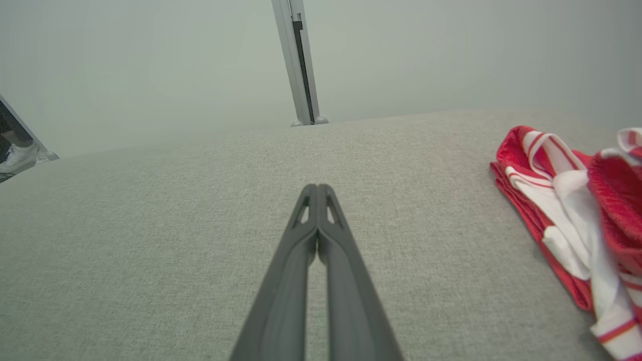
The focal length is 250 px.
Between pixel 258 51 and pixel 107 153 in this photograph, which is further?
pixel 258 51

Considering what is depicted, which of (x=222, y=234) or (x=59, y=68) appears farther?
(x=59, y=68)

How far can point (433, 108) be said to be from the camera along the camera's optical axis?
0.652 m

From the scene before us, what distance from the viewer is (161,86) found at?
0.667 meters

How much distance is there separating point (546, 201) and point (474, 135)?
14.4cm

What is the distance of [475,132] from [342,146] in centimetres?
17.0

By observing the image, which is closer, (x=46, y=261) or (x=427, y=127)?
(x=46, y=261)

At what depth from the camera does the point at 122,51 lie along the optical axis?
0.617 m

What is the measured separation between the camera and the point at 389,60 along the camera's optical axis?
59.5cm

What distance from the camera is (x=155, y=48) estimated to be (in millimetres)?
608

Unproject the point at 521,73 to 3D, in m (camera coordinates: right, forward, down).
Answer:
(0.495, 0.578, -0.251)

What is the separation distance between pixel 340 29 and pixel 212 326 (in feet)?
2.012

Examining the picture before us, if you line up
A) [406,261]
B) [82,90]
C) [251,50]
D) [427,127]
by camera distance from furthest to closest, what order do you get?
[82,90] > [251,50] > [427,127] > [406,261]

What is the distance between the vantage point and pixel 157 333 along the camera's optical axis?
0.162 meters

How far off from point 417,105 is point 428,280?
1.923 ft

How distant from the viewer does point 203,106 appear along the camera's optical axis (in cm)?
69.2

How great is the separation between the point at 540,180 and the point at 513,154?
0.032 metres

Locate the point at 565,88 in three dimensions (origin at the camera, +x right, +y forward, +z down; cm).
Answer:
(61.9, 58.2, -22.0)

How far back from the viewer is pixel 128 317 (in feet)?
0.569

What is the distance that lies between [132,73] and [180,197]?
0.597 m

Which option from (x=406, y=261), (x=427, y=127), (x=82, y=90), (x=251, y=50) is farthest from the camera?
(x=82, y=90)

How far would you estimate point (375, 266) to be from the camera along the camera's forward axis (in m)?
0.176

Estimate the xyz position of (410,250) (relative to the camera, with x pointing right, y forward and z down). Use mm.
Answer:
(69, 182, 55)
